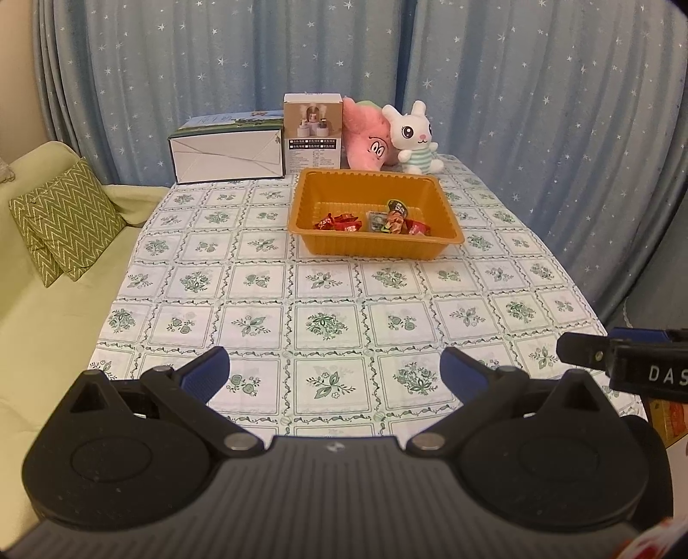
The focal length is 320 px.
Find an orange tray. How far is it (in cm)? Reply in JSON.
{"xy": [374, 250], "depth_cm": 49.8}
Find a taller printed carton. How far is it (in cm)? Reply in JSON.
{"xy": [313, 138], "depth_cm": 68.5}
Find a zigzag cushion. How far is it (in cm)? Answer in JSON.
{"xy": [65, 219], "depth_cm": 85.2}
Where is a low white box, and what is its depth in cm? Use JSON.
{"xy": [228, 157], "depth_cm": 67.2}
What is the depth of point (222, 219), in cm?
58.5
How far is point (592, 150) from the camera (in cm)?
80.2
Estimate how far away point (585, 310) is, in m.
0.430
